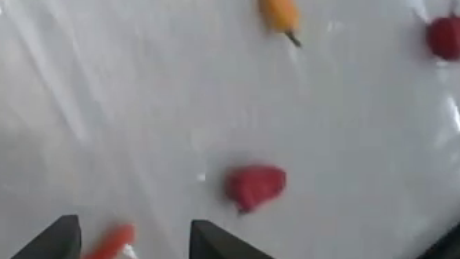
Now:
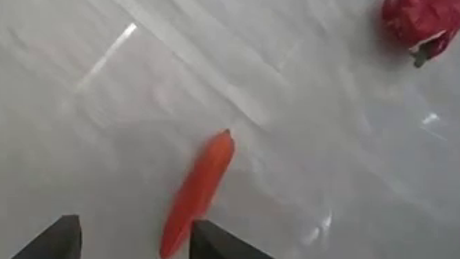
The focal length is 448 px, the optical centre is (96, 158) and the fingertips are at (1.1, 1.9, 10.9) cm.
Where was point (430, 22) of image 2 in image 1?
[249, 196]
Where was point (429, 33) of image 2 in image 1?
[248, 202]
